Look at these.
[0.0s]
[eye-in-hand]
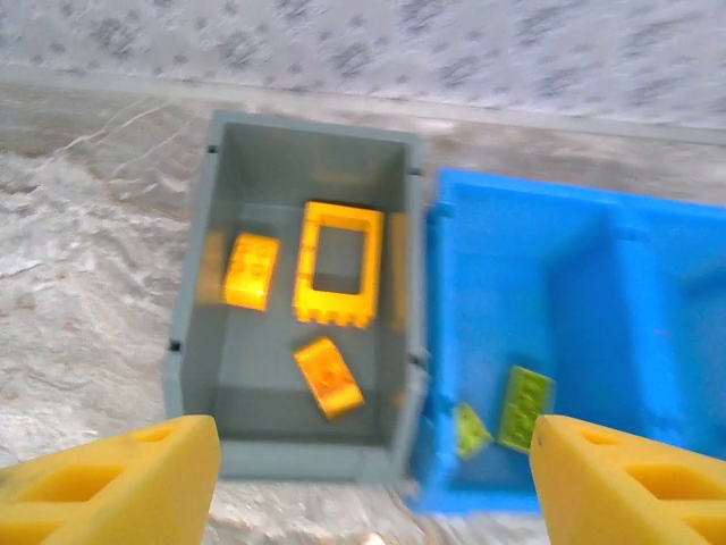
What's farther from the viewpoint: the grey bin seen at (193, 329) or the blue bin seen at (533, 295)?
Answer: the blue bin
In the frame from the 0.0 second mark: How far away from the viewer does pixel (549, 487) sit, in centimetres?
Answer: 8 centimetres
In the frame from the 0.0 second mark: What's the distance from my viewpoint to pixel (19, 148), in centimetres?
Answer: 41 centimetres
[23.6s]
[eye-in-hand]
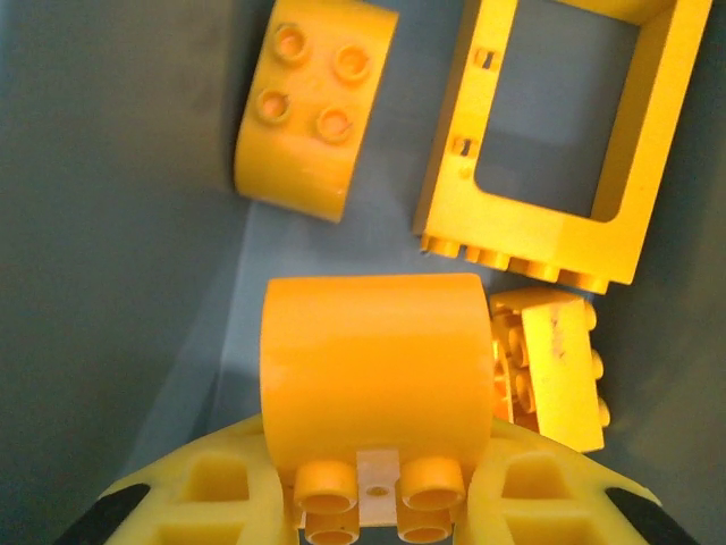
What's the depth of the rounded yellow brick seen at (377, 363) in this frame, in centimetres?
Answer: 6 centimetres
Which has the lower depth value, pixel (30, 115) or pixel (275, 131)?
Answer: pixel (30, 115)
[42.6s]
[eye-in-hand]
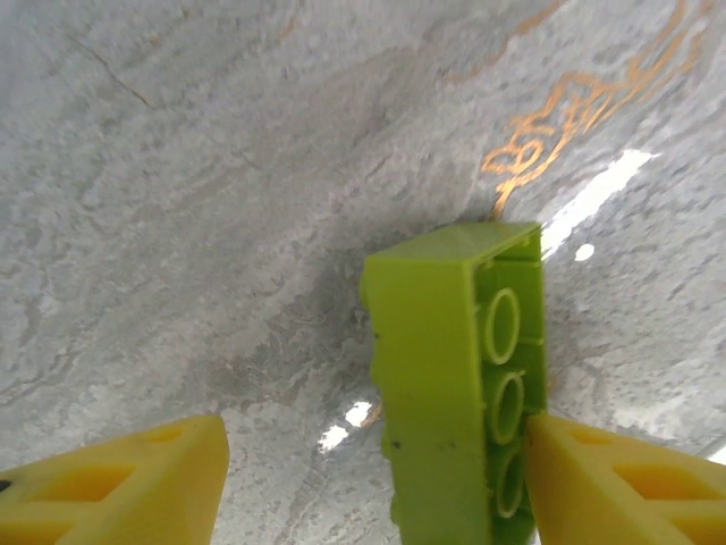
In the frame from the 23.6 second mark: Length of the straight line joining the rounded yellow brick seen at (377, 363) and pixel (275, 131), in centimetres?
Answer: 8 centimetres
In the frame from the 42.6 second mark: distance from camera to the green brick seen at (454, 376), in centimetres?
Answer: 7 centimetres
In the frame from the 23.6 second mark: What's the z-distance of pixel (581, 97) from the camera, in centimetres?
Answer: 15 centimetres
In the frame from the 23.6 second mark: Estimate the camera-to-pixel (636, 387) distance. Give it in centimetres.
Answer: 13 centimetres
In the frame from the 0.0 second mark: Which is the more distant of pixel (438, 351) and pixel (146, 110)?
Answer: pixel (146, 110)
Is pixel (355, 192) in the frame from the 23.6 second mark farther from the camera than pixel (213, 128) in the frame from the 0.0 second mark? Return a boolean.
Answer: false
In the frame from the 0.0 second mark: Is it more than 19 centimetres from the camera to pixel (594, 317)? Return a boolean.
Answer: true
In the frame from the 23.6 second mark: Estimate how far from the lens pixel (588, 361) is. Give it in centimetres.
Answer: 13 centimetres
